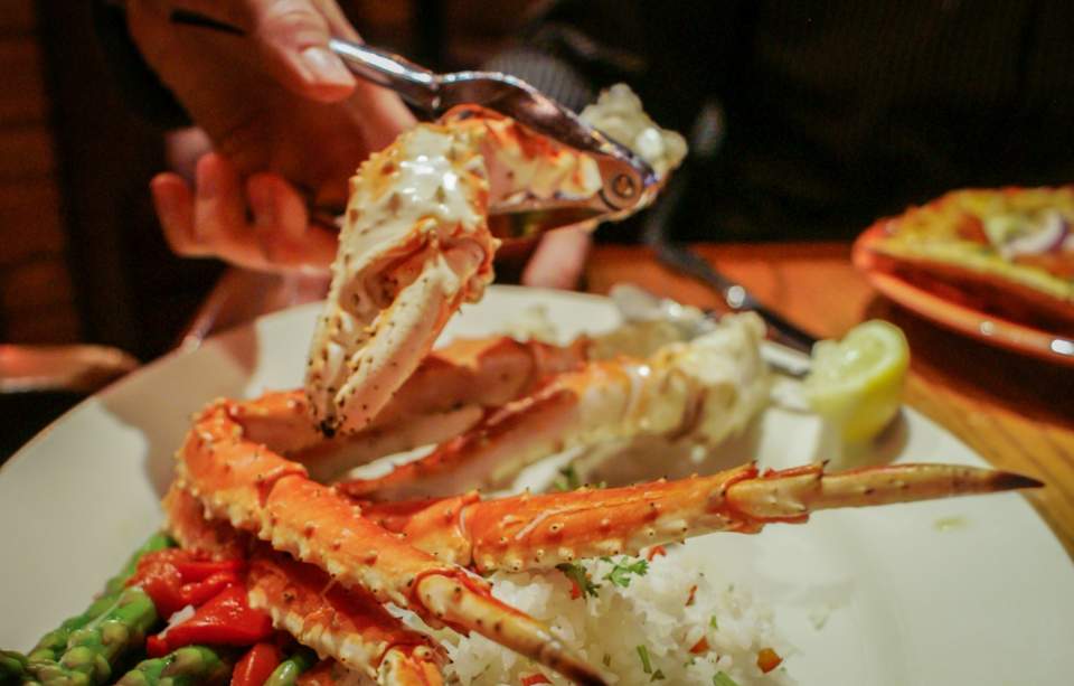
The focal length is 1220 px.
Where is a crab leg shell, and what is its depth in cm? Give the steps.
Pixel: (665, 509)
Edge pixels: (385, 526), (1034, 481)
Span in the image = √((1034 - 385)² + (526 - 481)²) = 651 px
Real span ≈ 15.6 cm
Distance = focal length · real span / span in the image = 1220 · 15.6 / 651 = 29.2 cm
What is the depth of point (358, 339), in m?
0.33
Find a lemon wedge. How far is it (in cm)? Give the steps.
Pixel: (859, 379)
Edge pixels: (837, 429), (886, 321)
Span in the image = √((886 - 837)² + (429 - 321)²) = 119 px
Real span ≈ 4.0 cm
Distance = focal length · real span / span in the image = 1220 · 4.0 / 119 = 41.0 cm
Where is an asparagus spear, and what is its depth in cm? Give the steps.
Pixel: (96, 607)
Edge pixels: (31, 660), (166, 535)
Span in the image = √((166 - 31)² + (660 - 535)²) = 184 px
Real span ≈ 5.1 cm
Distance = focal length · real span / span in the image = 1220 · 5.1 / 184 = 33.8 cm
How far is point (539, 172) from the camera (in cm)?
37.1
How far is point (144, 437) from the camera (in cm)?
41.6
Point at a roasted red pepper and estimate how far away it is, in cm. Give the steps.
Pixel: (216, 625)
Edge pixels: (145, 645), (265, 612)
Span in the image = √((265 - 145)² + (645 - 612)²) = 124 px
Real span ≈ 3.3 cm
Distance = focal length · real span / span in the image = 1220 · 3.3 / 124 = 32.5 cm
